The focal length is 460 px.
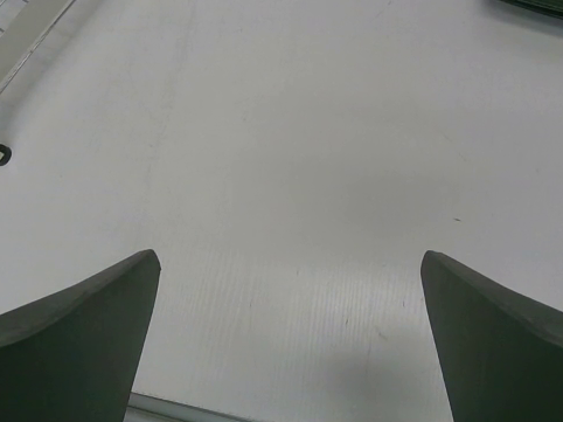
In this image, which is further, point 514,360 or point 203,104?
point 203,104

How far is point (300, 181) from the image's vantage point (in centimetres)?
40.7

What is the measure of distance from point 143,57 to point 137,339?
41.9 centimetres

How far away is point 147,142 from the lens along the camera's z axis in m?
0.456

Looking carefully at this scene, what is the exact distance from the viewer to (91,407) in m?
0.103

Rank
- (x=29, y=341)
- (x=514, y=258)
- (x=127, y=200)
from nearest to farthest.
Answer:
(x=29, y=341) → (x=514, y=258) → (x=127, y=200)

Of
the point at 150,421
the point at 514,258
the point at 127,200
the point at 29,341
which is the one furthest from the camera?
the point at 127,200

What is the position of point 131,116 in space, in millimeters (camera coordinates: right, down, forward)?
(-154, -97, 469)

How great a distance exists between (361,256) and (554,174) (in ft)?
0.549

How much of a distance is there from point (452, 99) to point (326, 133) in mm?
114

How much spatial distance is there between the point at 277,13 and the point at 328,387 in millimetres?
358

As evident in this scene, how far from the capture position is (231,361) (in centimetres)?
37.9

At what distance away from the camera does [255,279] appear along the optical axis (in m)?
0.393

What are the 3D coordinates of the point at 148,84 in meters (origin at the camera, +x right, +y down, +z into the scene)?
(-0.138, -0.131, 0.474)

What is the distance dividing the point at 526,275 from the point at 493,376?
286mm

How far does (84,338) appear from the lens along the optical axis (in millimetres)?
100

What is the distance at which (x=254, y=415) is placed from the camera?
0.364 meters

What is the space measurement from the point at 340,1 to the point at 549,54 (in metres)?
0.198

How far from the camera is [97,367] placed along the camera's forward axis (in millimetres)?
106

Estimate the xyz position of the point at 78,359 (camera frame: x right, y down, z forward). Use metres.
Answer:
(-0.043, 0.032, 0.097)

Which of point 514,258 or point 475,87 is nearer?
point 514,258

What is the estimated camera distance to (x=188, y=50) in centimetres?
47.4
